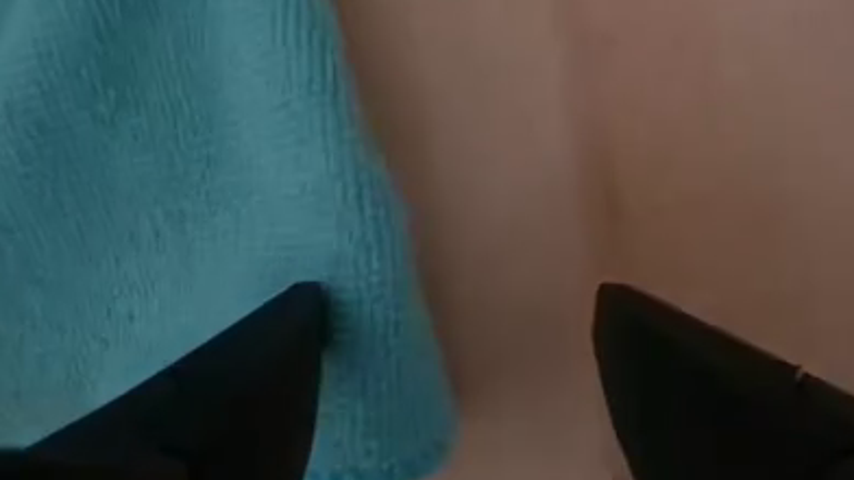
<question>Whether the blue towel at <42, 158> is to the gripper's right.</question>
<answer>Nope</answer>
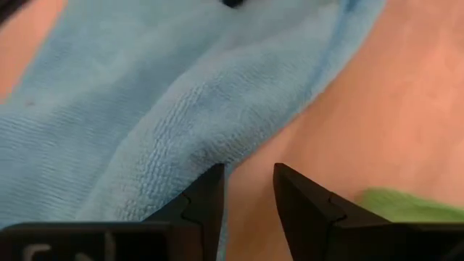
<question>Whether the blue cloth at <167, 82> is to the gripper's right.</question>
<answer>Nope</answer>
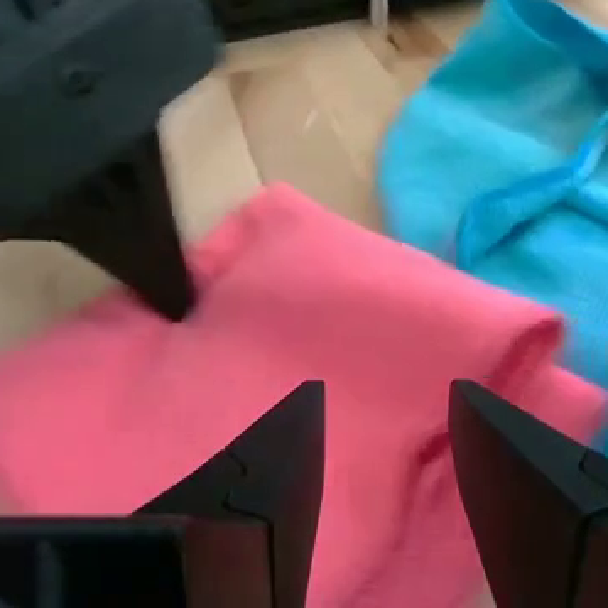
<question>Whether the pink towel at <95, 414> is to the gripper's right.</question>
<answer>Nope</answer>
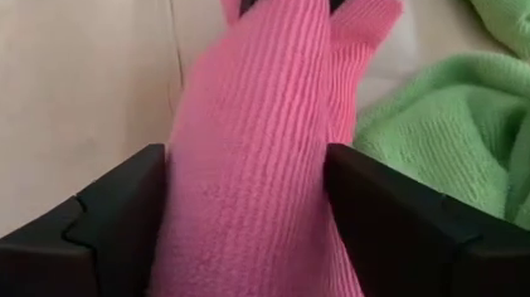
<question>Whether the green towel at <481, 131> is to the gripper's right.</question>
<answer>Yep</answer>
